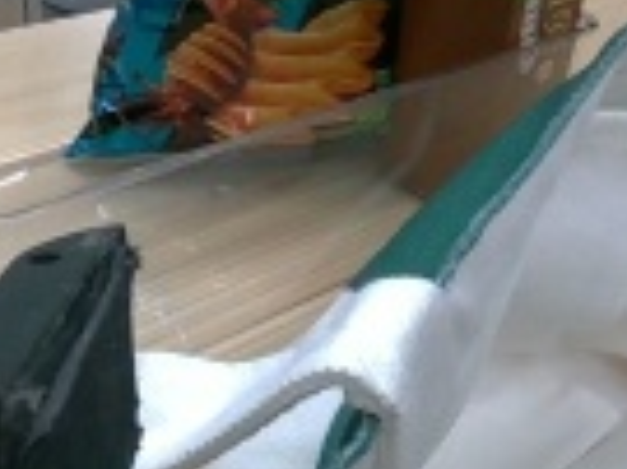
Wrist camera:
Give me the range from the camera to the spot at pixel [587, 201]. A rough figure will do. Answer in a sentence.
From the look of it, the spot at pixel [587, 201] is 0.26 m from the camera.
is the spot at pixel [155, 262] further away than 0.8 m from cam
Write 1 for yes and 0 for no.
0
is the spot at pixel [541, 280] further away than 0.5 m from cam
Write 1 for yes and 0 for no.
0
From where the camera stands, is the spot at pixel [183, 299] or the spot at pixel [601, 58] closer? Answer in a sentence.
Of the two, the spot at pixel [183, 299] and the spot at pixel [601, 58], the one nearest the camera is the spot at pixel [601, 58].
How far does the spot at pixel [392, 146] lie from the point of view of this shot? A rough figure will do. Answer in a sentence.
In camera coordinates, the spot at pixel [392, 146] has a depth of 0.37 m.
Would you say the spot at pixel [359, 243] lies more than 0.15 m from where the camera is? Write 1 for yes and 0 for no.
1
Distance between the spot at pixel [601, 58] and the spot at pixel [155, 262] please
A rough figure will do. Reply in plain English.
Straight-line distance, the spot at pixel [601, 58] to the spot at pixel [155, 262]: 0.21 m.
Could you work out the distance between the spot at pixel [183, 299] and the spot at pixel [541, 280]? A rough figure will do. Answer in a sentence.
The real-world distance between the spot at pixel [183, 299] and the spot at pixel [541, 280] is approximately 0.14 m.
